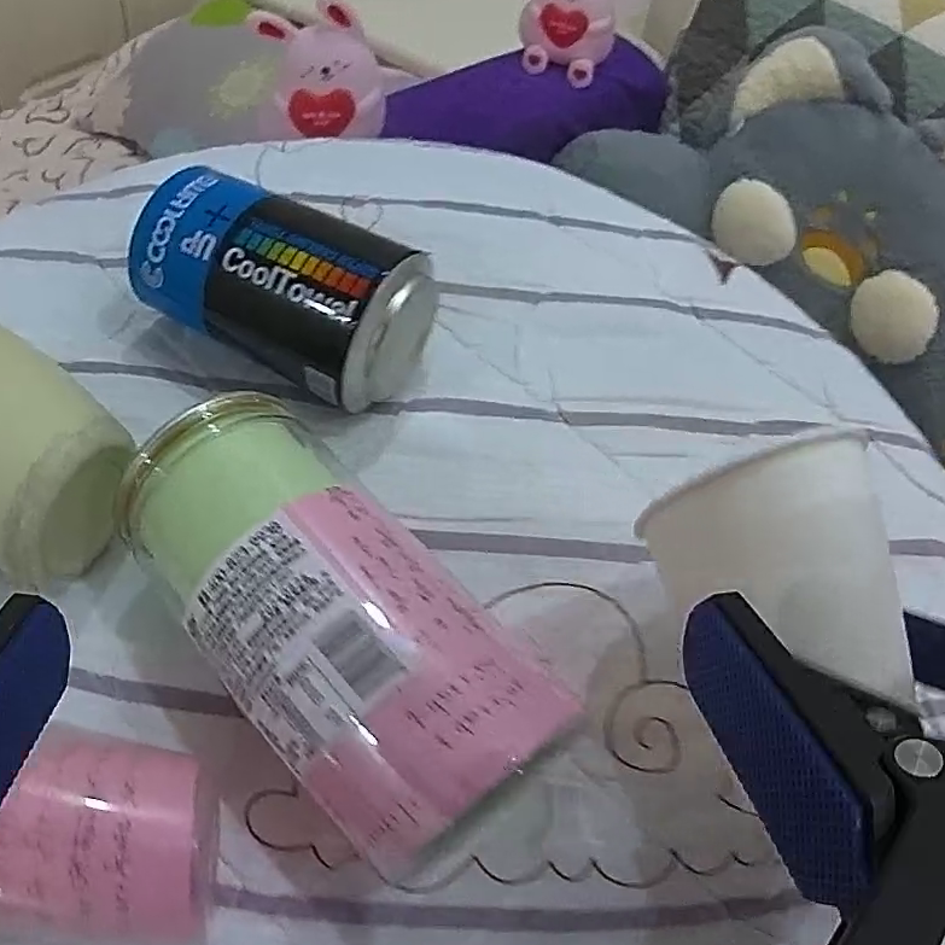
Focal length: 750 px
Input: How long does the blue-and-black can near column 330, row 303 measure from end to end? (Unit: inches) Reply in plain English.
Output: I'd say 4.7 inches.
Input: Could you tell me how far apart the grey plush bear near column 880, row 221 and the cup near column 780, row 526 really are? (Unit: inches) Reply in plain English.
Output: Around 24.9 inches.
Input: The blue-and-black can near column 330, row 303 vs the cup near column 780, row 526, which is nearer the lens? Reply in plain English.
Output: The cup is nearer.
